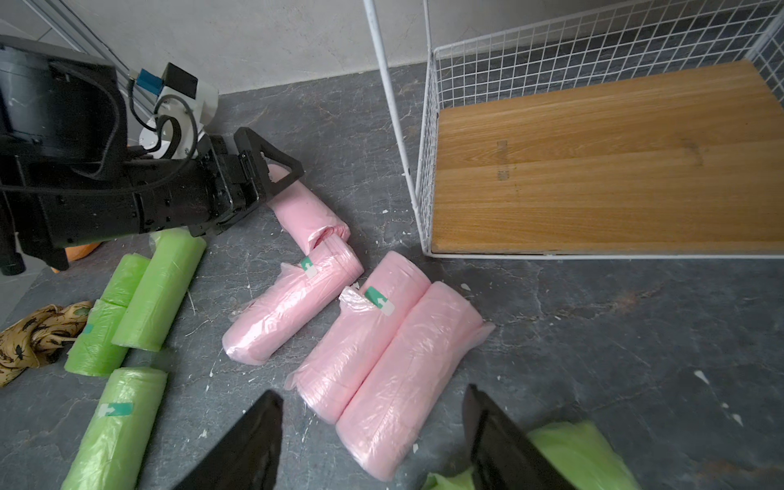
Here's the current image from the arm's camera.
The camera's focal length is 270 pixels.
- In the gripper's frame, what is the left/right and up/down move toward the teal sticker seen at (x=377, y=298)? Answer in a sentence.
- To center the teal sticker seen at (x=377, y=298) on the tool axis, the gripper moves 2 mm to the left and 51 mm down.
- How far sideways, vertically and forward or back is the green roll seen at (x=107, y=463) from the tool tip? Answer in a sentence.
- Head 241 mm to the left, 183 mm down and 73 mm forward.
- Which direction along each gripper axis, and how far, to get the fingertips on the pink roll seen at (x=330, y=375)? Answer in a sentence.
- The TCP reaches the pink roll seen at (x=330, y=375) after a tool-frame translation of 37 mm to the left, 89 mm down and 84 mm forward.
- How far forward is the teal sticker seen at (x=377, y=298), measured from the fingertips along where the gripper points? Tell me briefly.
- Roughly 123 mm.
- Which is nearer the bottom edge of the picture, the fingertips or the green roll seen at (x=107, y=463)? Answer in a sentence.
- The green roll seen at (x=107, y=463) is nearer the bottom of the picture than the fingertips.
